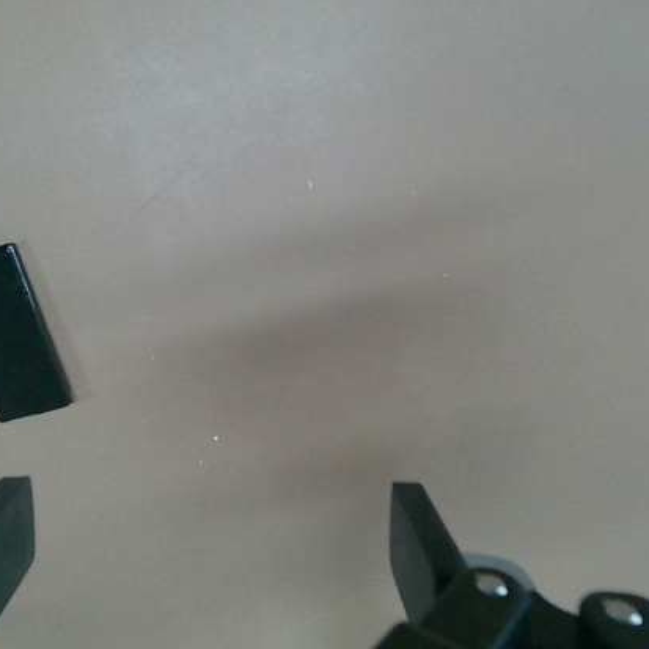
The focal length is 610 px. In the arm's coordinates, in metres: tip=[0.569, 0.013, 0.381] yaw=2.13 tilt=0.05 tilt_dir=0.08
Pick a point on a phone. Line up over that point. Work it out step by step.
Phone: pixel (7, 333)
Where the gripper would land: (252, 271)
Gap right in the picture ≈ -0.225 m
Gap up in the picture ≈ -0.055 m
Picture right, in the arm's axes = (cos(yaw), sin(yaw)) = (cos(2.13), sin(2.13)) = (-0.531, 0.848)
Picture up, in the arm's axes = (-sin(yaw), cos(yaw)) = (-0.848, -0.531)
Move = gap right × picture right + gap up × picture up = -0.225 × (-0.531, 0.848) + (-0.055) × (-0.848, -0.531) = (0.166, -0.162) m
New position = tip + move = (0.569, 0.013) + (0.166, -0.162) = (0.735, -0.149) m
Length of the move = √(0.166² + (-0.162)²) = 0.232 m
Lined up already (within 0.02 m)? 0.232 ≥ 0.02, so no
